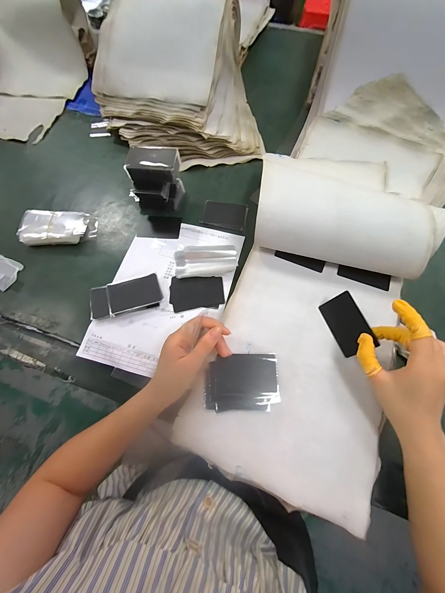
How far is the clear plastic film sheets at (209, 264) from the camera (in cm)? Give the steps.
Edge pixels: (174, 262), (237, 259)
Real size ~ 11.7 cm
Apparent size = sqrt((237 - 174)**2 + (262 - 259)**2) = 63 px
Focal length ~ 240 px
Distance from the camera = focal length * real size / apparent size = 240 * 11.7 / 63 = 44.6 cm
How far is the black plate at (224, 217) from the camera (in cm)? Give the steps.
Edge pixels: (202, 213), (246, 220)
Real size ~ 9.2 cm
Apparent size = sqrt((246 - 202)**2 + (220 - 213)**2) = 45 px
Distance from the camera = focal length * real size / apparent size = 240 * 9.2 / 45 = 49.1 cm
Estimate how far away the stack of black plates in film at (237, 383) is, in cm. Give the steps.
Edge pixels: (204, 390), (279, 390)
Real size ~ 10.5 cm
Apparent size = 279 - 204 = 75 px
Distance from the camera = focal length * real size / apparent size = 240 * 10.5 / 75 = 33.6 cm
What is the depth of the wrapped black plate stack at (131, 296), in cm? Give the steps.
Edge pixels: (90, 306), (161, 289)
Real size ~ 12.7 cm
Apparent size = sqrt((161 - 90)**2 + (306 - 289)**2) = 73 px
Distance from the camera = focal length * real size / apparent size = 240 * 12.7 / 73 = 41.8 cm
